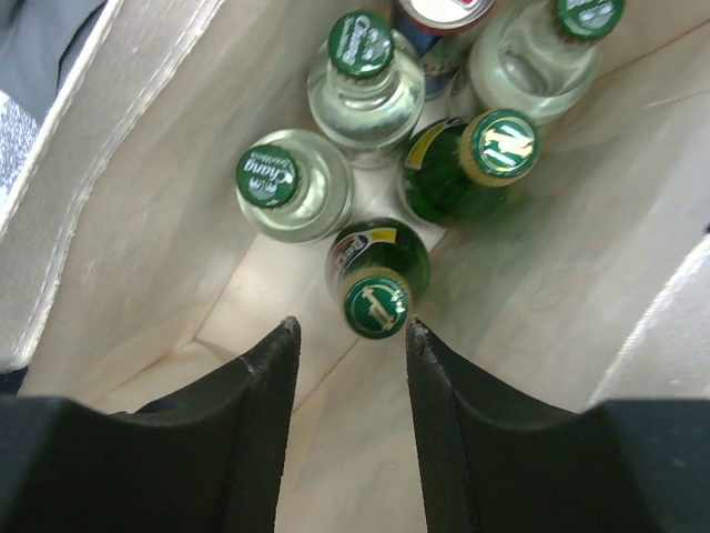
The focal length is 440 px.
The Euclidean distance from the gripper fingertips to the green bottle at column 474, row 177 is 7.6 cm.
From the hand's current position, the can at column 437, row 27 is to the right.
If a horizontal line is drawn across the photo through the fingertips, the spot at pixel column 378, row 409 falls below it.
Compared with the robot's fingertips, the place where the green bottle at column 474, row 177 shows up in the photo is higher.
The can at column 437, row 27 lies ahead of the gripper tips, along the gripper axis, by 14.1 cm.
